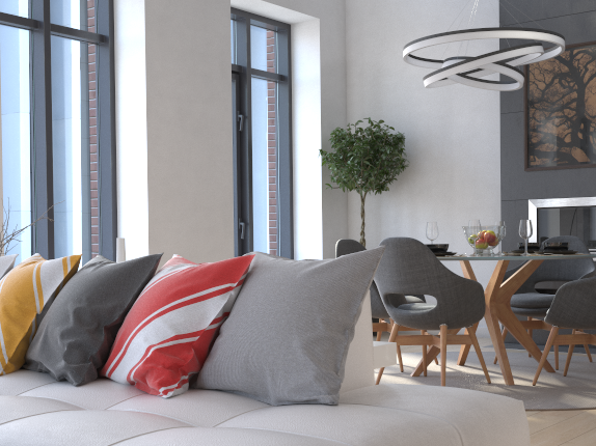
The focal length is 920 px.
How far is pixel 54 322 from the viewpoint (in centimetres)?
296

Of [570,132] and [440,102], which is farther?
[440,102]

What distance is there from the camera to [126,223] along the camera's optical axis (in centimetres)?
710

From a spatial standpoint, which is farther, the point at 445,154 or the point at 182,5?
the point at 445,154

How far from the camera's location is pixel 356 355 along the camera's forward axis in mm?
2858

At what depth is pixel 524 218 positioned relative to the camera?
7747mm

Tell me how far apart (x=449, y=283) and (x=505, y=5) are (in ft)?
11.7

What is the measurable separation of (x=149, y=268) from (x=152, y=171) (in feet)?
13.6

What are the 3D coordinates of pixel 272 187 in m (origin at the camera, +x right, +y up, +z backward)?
(-0.25, 0.35, -8.96)

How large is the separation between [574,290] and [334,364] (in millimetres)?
3131

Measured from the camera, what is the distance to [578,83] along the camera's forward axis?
24.5 ft

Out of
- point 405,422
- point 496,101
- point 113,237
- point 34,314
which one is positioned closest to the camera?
point 405,422

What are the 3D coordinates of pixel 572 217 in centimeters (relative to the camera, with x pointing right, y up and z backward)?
(221, 4, -752)

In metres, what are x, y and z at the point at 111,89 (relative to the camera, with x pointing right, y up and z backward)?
(-1.45, 1.03, -7.15)

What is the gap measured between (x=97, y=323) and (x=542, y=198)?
547 cm

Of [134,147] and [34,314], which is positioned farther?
[134,147]

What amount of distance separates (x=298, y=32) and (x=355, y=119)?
1.01 m

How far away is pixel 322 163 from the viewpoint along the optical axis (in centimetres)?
860

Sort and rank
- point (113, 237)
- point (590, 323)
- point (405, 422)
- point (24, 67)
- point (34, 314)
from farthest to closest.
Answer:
point (113, 237)
point (24, 67)
point (590, 323)
point (34, 314)
point (405, 422)

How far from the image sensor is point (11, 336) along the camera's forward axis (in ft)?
10.1

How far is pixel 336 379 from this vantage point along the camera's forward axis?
2418 millimetres

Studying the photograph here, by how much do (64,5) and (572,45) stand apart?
13.1 ft

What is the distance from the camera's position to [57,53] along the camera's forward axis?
6.89 meters
